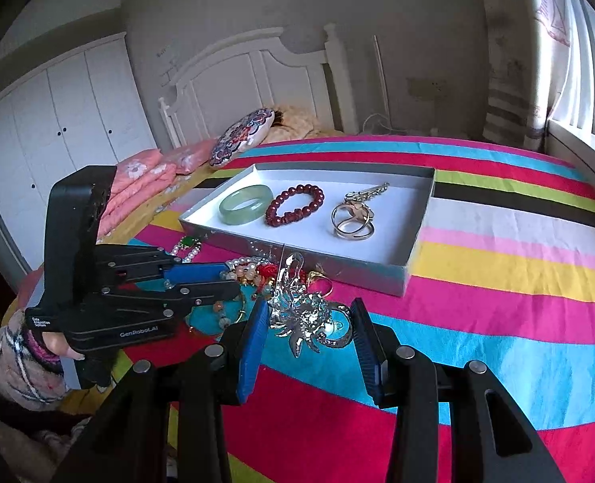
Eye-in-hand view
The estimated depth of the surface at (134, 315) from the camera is 128 mm.
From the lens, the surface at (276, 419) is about 120 mm away.
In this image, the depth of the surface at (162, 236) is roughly 355 mm.
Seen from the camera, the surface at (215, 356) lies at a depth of 74 mm.
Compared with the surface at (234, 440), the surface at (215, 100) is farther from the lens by 1240 mm.
